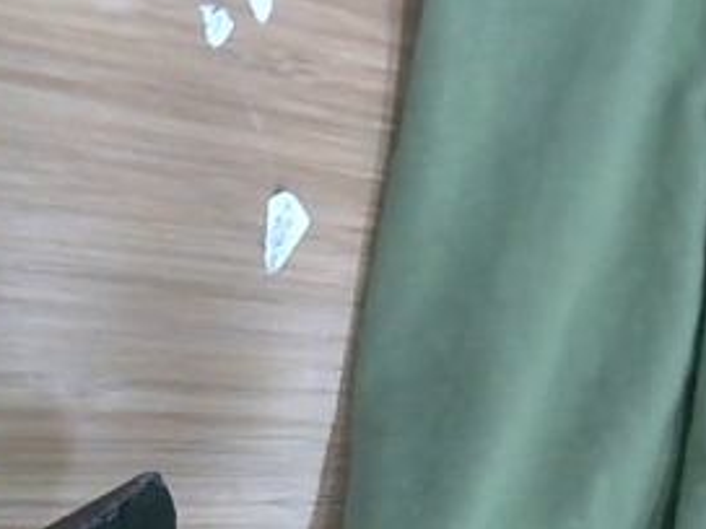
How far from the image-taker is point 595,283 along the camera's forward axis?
0.239m

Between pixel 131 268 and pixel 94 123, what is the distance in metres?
0.027

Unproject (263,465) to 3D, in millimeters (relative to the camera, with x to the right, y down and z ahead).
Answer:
(-18, 42, 212)

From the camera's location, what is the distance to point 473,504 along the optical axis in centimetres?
21.8

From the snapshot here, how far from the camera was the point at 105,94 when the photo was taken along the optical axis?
0.659 ft

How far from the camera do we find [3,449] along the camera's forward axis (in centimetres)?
19.2

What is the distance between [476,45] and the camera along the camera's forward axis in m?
0.230

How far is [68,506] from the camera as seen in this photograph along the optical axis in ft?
0.643

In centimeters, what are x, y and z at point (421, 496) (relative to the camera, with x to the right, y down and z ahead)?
(1.5, 5.0, 21.5)

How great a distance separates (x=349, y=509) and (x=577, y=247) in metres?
0.081

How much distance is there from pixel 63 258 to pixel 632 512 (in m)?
0.141

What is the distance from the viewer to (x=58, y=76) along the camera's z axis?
0.198 metres

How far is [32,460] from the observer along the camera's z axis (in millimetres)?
194

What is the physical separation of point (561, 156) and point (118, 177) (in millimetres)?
99

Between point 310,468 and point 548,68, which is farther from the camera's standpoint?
point 548,68

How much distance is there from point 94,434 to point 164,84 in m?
0.068

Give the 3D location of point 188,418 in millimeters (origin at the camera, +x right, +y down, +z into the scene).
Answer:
(-32, 31, 206)

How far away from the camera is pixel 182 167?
206 mm

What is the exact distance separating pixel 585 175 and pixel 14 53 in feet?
0.404
